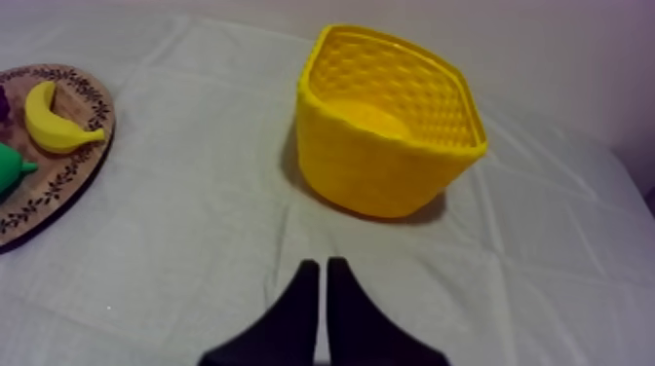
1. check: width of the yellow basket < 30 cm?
yes
